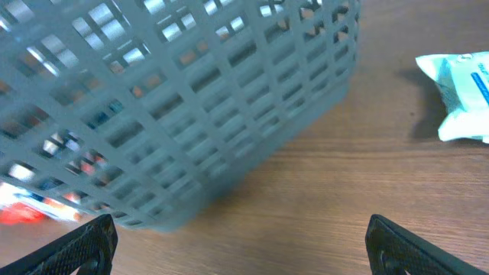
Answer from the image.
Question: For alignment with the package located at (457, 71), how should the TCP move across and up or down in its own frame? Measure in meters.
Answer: right 0.209 m, up 0.030 m

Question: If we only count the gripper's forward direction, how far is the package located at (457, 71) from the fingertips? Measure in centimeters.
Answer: 17.4 cm

